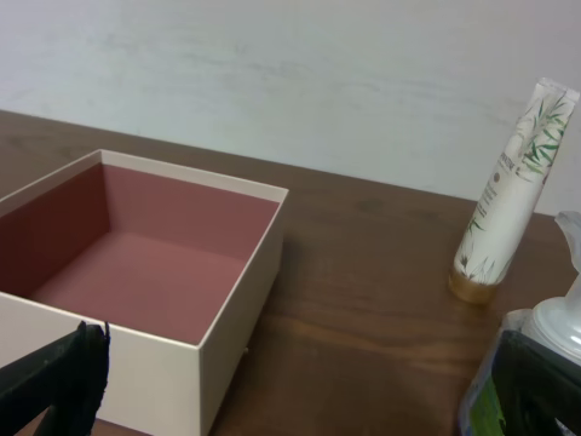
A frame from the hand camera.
Q1. How long is the tube physically?
1. 0.407 metres
2. 0.289 metres
3. 0.205 metres
A1. 3. 0.205 metres

